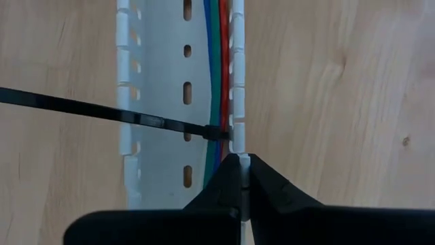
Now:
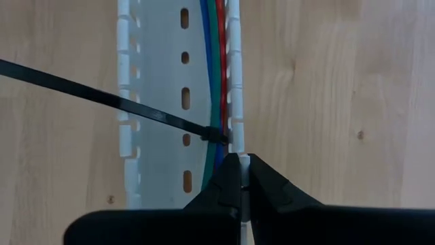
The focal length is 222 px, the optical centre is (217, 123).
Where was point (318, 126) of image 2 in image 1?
[362, 127]
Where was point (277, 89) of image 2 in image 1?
[324, 84]
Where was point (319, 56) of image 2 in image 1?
[372, 54]
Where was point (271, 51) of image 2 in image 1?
[322, 43]
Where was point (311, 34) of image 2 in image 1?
[366, 29]
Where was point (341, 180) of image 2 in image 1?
[379, 186]
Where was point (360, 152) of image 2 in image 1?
[403, 159]
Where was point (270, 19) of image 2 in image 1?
[324, 9]
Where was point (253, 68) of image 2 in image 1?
[302, 59]
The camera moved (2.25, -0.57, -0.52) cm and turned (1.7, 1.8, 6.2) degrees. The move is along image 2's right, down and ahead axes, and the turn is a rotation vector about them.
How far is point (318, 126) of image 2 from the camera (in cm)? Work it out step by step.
Same point in image 1: (362, 127)
Lens distortion: small
With the camera's turn undone = (362, 127) rotated by (-1.7, -1.8, -6.2) degrees = (352, 118)
Parallax in x = 352 - 318 = 34 px
Pixels from centre = 352 - 217 = 135 px
Depth = (focal length * move right - pixels from centre * move ahead) / parallax = (222 * 2.25 - 135 * (-0.52)) / 34 = (499.5 - (-70.2)) / 34 = 569.7 / 34 = 16.8 cm
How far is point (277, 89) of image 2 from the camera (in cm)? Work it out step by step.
Same point in image 1: (324, 84)
Lens distortion: small
With the camera's turn undone = (324, 84) rotated by (-1.7, -1.8, -6.2) degrees = (311, 81)
Parallax in x = 311 - 277 = 34 px
Pixels from centre = 311 - 217 = 94 px
Depth = (focal length * move right - pixels from centre * move ahead) / parallax = (222 * 2.25 - 94 * (-0.52)) / 34 = (499.5 - (-48.88)) / 34 = 548.38 / 34 = 16.1 cm
